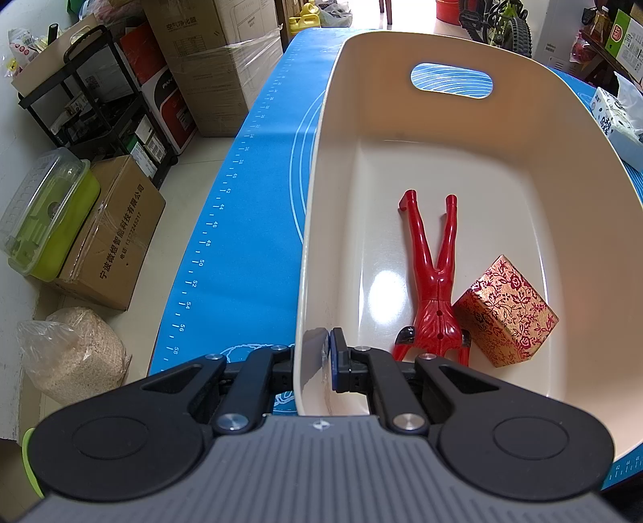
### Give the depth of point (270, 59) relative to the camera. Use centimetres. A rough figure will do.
86 centimetres

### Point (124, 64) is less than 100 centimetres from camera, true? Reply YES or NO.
YES

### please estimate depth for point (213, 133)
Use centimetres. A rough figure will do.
99 centimetres

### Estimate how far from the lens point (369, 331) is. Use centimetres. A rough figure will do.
20 centimetres

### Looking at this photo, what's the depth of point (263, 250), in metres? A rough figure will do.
0.24 metres

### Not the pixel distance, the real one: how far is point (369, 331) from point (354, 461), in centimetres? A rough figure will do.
16 centimetres

